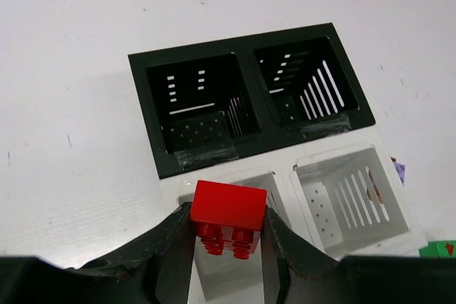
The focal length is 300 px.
In image terms, which way, right or left, should the gripper shift to go from the red lego seen at (227, 215) over to the green lego seen at (436, 248)? Right.
Which side of the green lego seen at (436, 248), left or right as the camera sees it, would you poke so that it slides closer to the red lego seen at (227, 215)? Right.
Using a heat-style depth colormap where near is light and far is dark, would the red lego seen at (227, 215) or the green lego seen at (436, 248) be the darker patch? Answer the red lego seen at (227, 215) or the green lego seen at (436, 248). The green lego.
